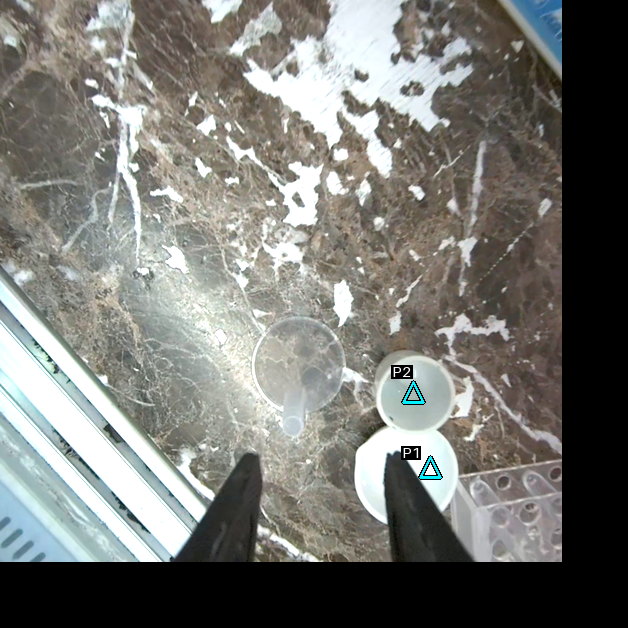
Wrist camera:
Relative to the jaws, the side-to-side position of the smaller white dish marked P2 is 5.8 cm right.
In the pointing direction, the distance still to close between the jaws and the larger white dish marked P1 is 7.4 cm.
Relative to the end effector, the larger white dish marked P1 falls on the right.
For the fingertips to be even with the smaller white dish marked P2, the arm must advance 8.4 cm.
